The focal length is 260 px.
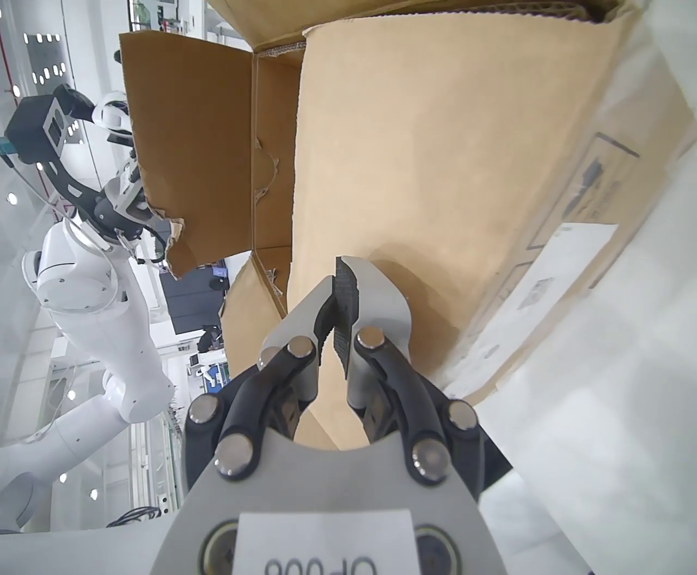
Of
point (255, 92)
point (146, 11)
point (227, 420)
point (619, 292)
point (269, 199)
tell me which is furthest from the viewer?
point (146, 11)

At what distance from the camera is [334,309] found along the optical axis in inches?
4.58

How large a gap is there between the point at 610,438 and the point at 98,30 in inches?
294.58

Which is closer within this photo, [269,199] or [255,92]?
[255,92]

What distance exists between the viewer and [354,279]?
11.1 centimetres

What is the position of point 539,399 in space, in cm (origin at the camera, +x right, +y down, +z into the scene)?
(16.9, 10.1, 21.0)

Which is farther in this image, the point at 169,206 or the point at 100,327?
the point at 100,327

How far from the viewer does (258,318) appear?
0.314 meters

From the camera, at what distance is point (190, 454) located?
0.198 feet

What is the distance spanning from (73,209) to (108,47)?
688.0cm

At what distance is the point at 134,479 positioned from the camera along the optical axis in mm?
4426

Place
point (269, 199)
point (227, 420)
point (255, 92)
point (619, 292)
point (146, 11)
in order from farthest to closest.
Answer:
point (146, 11)
point (269, 199)
point (255, 92)
point (619, 292)
point (227, 420)

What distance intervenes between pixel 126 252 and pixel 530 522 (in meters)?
0.534

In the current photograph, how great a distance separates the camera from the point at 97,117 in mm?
1549

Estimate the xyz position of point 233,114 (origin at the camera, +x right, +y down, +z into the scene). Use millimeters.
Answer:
(-112, -175, 268)

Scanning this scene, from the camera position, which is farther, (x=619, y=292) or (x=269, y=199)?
(x=269, y=199)

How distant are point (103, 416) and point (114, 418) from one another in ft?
0.060

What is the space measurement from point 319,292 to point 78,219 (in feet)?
1.141

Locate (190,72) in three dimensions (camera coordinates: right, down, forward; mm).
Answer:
(-140, -196, 232)

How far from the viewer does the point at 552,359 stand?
0.196m

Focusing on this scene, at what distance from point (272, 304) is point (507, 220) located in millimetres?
260

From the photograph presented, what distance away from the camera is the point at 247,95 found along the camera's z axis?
0.870ft

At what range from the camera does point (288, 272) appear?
34.2 cm
